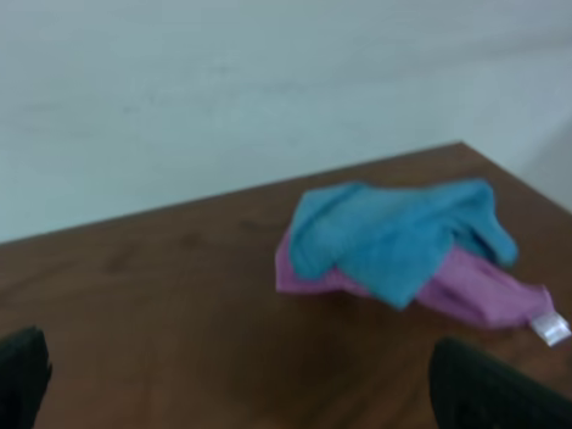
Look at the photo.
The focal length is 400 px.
**Question:** What distance separates the small white tag from the camera?
**Answer:** 349 mm

**Question:** I'd like to know the width of the small white tag.
**Answer:** 30 mm

**Question:** Tell me how far into the scene the purple cloth sits, measured from the camera.
**Answer:** 353 mm

